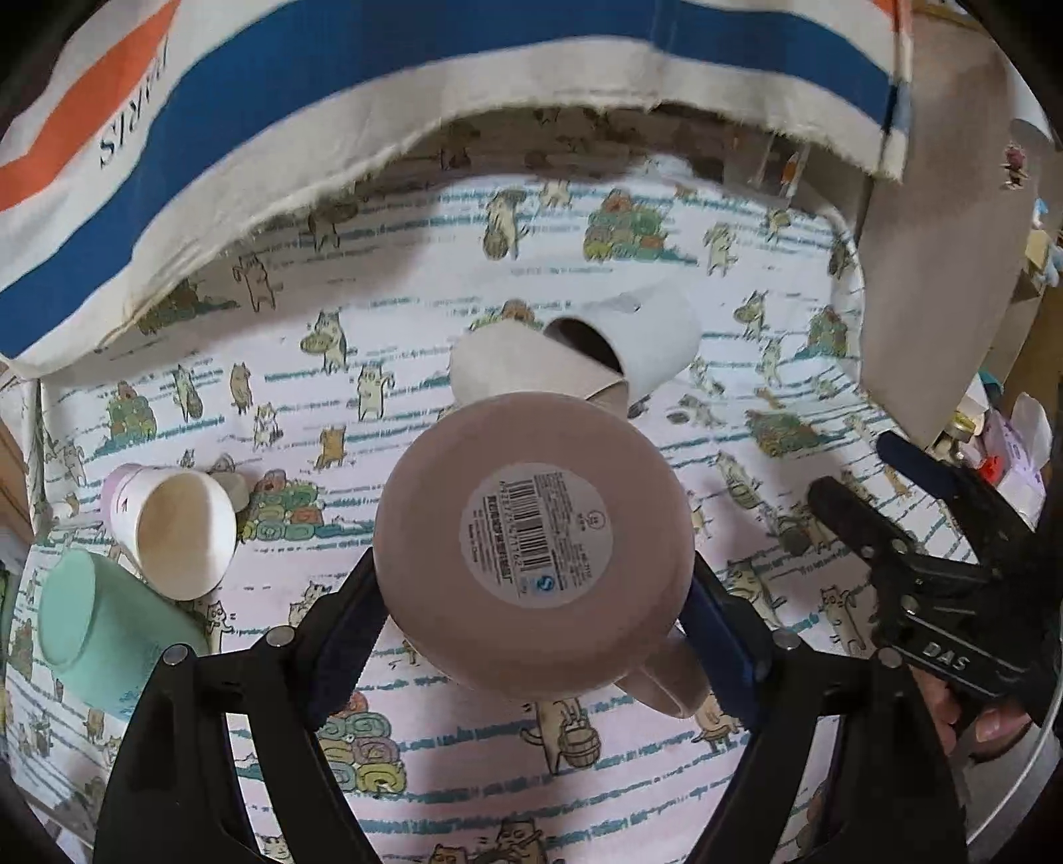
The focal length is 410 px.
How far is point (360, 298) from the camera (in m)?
0.284
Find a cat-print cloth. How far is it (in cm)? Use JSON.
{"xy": [293, 367], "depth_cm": 29.5}
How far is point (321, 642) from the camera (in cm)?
6.7
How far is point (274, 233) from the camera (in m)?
0.228
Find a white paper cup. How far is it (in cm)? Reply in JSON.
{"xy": [644, 334], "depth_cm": 25.9}
